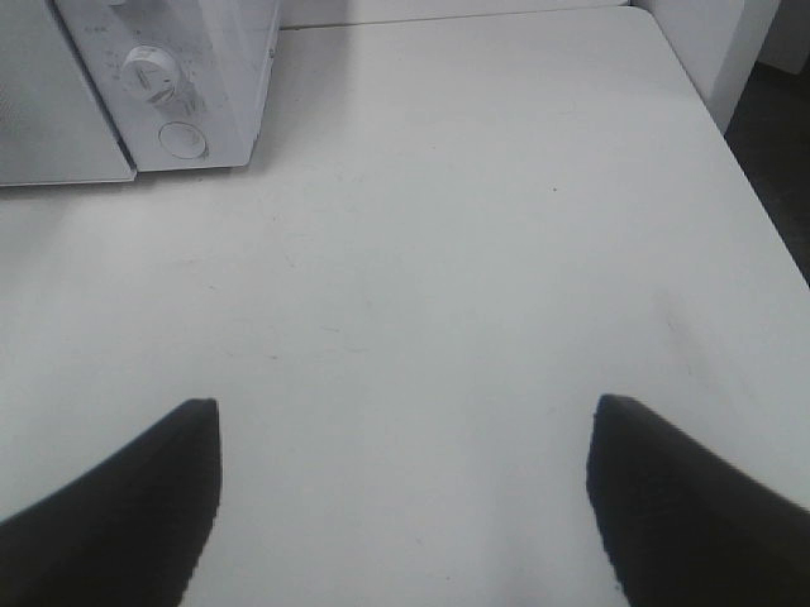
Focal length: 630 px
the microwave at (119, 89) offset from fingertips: Left 200 mm, up 36 mm, forward 388 mm
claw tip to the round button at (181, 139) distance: 443 mm
